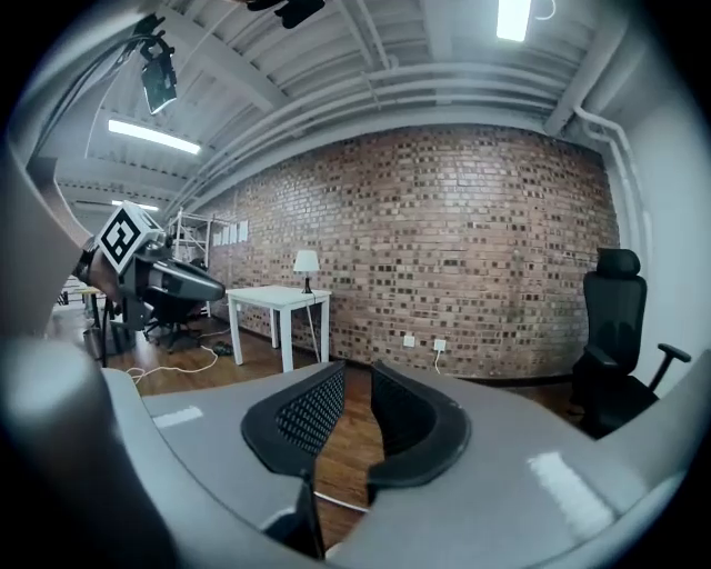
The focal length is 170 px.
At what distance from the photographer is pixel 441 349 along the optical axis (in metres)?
1.215

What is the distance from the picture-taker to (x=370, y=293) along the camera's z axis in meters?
1.420

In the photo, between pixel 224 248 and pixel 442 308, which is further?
pixel 224 248

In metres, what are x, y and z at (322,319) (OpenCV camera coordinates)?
(-0.317, 0.353, 1.492)

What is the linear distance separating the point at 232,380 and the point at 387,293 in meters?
1.525

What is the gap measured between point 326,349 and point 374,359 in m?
0.473

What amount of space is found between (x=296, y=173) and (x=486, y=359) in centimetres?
263.5

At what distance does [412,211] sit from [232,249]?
249.1 centimetres

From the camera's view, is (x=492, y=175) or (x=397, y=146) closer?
(x=492, y=175)

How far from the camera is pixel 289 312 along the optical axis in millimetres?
1051

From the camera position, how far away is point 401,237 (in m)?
1.299

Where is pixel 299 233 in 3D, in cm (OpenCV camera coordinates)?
(-60.7, -49.8, 166.4)

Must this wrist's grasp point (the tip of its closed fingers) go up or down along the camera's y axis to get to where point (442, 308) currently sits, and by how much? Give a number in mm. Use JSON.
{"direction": "down", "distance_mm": 160}

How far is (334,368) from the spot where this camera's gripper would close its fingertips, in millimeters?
12

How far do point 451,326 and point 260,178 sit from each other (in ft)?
9.289

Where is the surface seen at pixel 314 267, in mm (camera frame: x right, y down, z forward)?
(-344, -114, 1329)

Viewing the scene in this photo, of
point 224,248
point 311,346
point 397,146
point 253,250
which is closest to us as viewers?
point 397,146

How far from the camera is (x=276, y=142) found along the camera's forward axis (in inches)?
66.22

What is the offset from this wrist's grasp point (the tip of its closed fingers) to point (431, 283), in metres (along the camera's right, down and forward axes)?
(0.587, -0.032, 1.127)

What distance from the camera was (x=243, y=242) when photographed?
2035 mm

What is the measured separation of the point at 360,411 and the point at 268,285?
64.91 inches

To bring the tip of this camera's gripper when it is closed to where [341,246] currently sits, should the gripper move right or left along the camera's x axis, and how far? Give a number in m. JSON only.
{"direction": "left", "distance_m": 0.135}

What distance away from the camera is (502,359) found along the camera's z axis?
1026 mm

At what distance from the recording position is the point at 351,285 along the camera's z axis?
1.477 metres

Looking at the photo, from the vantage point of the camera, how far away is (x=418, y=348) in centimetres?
128.7

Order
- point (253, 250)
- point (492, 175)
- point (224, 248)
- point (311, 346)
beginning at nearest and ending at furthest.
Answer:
point (492, 175) → point (311, 346) → point (253, 250) → point (224, 248)

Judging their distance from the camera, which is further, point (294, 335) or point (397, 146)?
point (294, 335)
